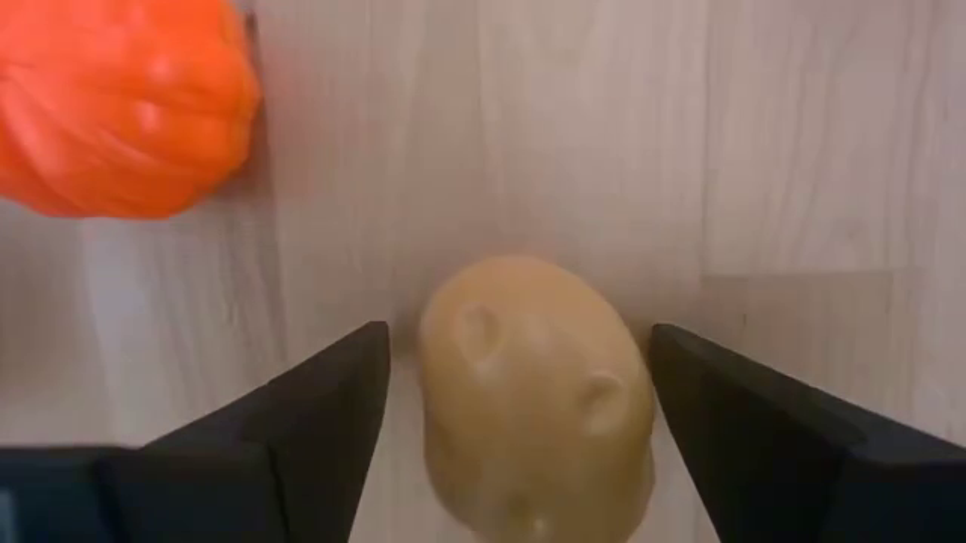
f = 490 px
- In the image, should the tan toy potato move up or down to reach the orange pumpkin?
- up
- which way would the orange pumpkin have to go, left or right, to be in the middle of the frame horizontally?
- right
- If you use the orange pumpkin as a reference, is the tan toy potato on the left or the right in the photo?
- right
